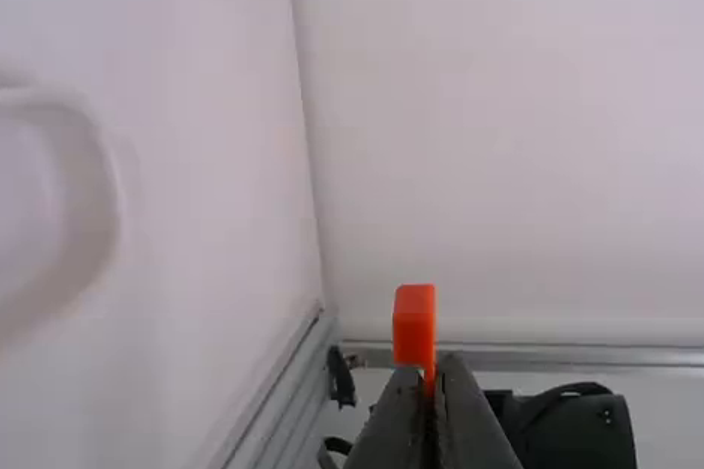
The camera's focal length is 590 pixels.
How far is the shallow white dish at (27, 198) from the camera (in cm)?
36.2
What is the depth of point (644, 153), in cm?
88.1
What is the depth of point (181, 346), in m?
0.570
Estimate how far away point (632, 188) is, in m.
0.899
